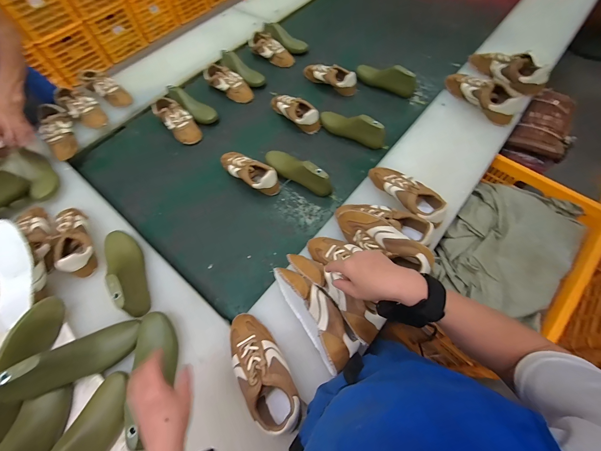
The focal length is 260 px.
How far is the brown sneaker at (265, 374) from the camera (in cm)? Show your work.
Opposite edges: (239, 314), (285, 432)
Physical size across the view ≈ 24.6 cm
Size in pixels = √((285 − 239)² + (432 − 314)²) = 127 px
Depth = focal length × physical size / size in pixels = 260 × 24.6 / 127 = 50.4 cm
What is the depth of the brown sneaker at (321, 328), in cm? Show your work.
Opposite edges: (278, 267), (341, 370)
Physical size across the view ≈ 24.4 cm
Size in pixels = √((341 − 278)² + (370 − 267)²) = 121 px
Depth = focal length × physical size / size in pixels = 260 × 24.4 / 121 = 52.4 cm
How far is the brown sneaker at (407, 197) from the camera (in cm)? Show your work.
Opposite edges: (370, 169), (445, 216)
Physical size across the view ≈ 22.5 cm
Size in pixels = √((445 − 370)² + (216 − 169)²) = 89 px
Depth = focal length × physical size / size in pixels = 260 × 22.5 / 89 = 65.7 cm
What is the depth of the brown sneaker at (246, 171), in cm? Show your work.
Opposite edges: (221, 156), (280, 187)
Physical size across the view ≈ 20.3 cm
Size in pixels = √((280 − 221)² + (187 − 156)²) = 67 px
Depth = focal length × physical size / size in pixels = 260 × 20.3 / 67 = 78.8 cm
